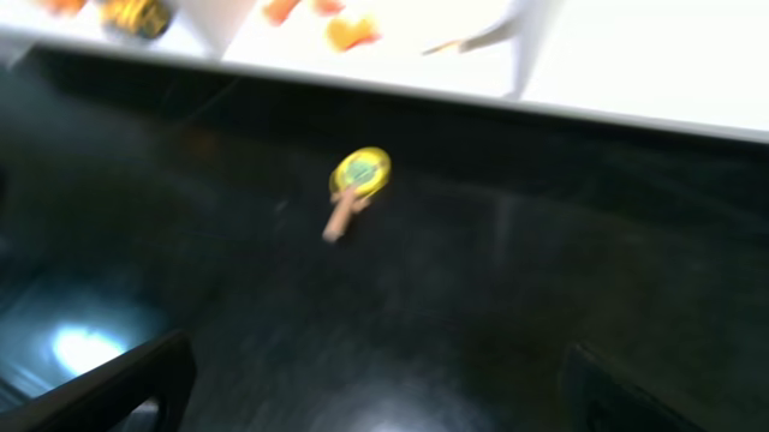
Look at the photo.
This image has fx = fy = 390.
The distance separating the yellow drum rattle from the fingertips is 32.0 centimeters.
